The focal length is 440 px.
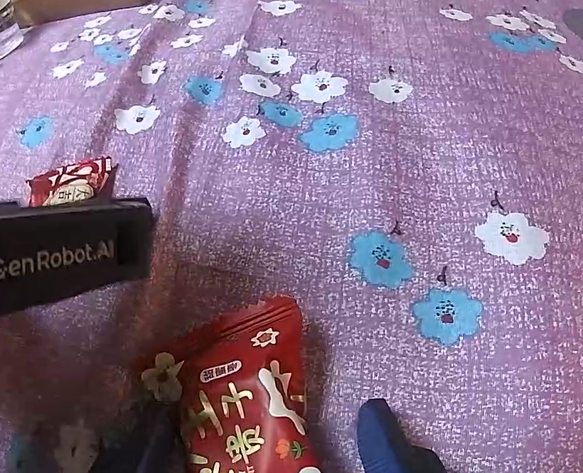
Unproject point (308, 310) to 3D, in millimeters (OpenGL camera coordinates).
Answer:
(6, -24, -142)

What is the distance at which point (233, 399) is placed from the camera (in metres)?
0.104

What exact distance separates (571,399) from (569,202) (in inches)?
3.24

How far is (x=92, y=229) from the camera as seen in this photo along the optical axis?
0.311 ft

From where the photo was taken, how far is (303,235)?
0.160 metres

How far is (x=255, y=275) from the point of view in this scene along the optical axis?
0.152 metres

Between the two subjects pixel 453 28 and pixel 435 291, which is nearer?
pixel 435 291

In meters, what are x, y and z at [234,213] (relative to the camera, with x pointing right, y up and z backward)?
(-0.022, 0.009, -0.169)

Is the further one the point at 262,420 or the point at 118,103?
the point at 118,103

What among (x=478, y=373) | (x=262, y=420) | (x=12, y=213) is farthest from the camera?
(x=478, y=373)

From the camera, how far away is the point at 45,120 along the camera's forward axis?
0.237 meters

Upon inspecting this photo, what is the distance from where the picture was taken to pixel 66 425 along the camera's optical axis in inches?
4.96

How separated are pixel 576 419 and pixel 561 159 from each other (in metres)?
0.114

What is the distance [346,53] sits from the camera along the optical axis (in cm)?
22.6

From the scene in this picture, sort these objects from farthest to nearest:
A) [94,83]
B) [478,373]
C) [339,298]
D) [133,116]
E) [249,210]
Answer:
1. [94,83]
2. [133,116]
3. [249,210]
4. [339,298]
5. [478,373]

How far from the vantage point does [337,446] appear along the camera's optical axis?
0.377 ft

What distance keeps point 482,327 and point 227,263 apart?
3.58 inches

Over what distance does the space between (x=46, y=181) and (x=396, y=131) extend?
0.510 ft

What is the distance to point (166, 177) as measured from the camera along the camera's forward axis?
185 mm

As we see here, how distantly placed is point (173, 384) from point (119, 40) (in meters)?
0.278

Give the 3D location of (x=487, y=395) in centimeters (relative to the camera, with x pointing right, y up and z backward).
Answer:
(6.0, -4.6, -11.7)

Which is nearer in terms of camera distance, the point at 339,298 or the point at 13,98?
the point at 339,298

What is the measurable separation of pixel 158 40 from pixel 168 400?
0.238m
